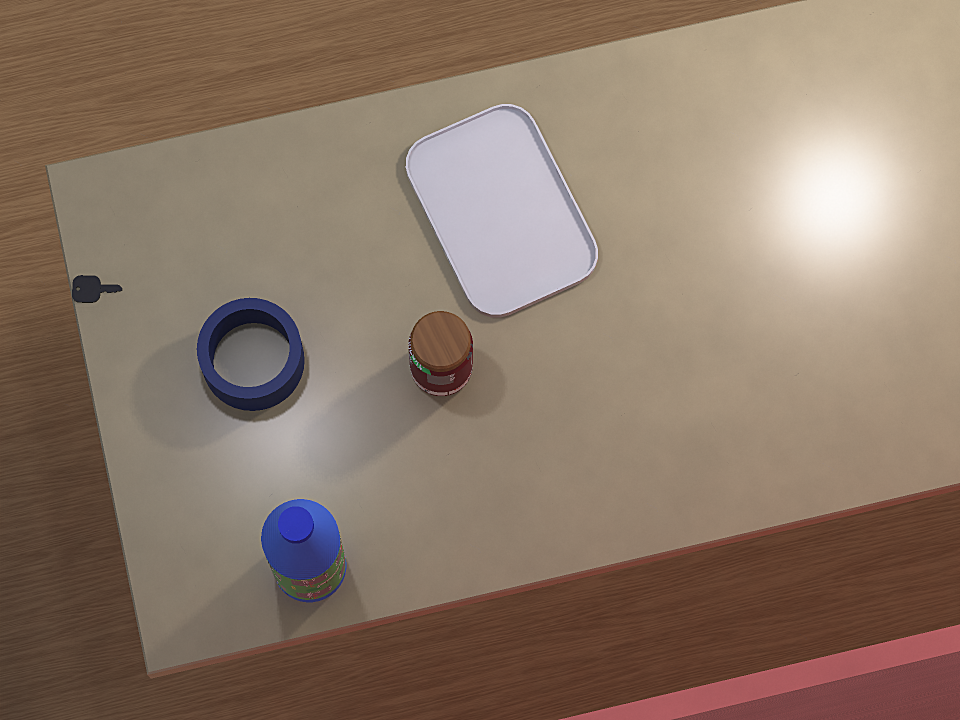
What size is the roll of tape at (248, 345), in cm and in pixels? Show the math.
Real size ≈ 10.6 cm
Edges: (233, 300), (268, 407)
Apparent size = √((268 − 233)² + (407 − 300)²) = 113 px
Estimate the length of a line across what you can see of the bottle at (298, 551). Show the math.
Real size ≈ 6.6 cm
Edges: (268, 562), (340, 538)
Apparent size = √((340 − 268)² + (562 − 538)²) = 76 px
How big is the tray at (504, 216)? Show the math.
Real size ≈ 19.9 cm
Edges: (457, 122), (545, 298)
Apparent size = √((545 − 457)² + (298 − 122)²) = 197 px
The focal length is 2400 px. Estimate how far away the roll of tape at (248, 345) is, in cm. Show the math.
Distance = focal length × real size / apparent size = 2400 × 10.6 / 113 = 225.1 cm
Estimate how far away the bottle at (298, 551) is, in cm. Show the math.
Distance = focal length × real size / apparent size = 2400 × 6.6 / 76 = 208.4 cm
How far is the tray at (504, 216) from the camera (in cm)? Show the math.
Distance = focal length × real size / apparent size = 2400 × 19.9 / 197 = 242.4 cm
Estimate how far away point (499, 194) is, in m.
2.340
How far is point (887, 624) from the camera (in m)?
2.918
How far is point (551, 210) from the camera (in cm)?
233.7
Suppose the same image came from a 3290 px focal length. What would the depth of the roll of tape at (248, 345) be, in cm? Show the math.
Distance = focal length × real size / apparent size = 3290 × 10.6 / 113 = 308.6 cm
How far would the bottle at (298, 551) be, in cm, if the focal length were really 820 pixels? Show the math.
Distance = focal length × real size / apparent size = 820 × 6.6 / 76 = 71.2 cm
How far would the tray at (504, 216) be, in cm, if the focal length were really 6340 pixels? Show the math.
Distance = focal length × real size / apparent size = 6340 × 19.9 / 197 = 640.4 cm
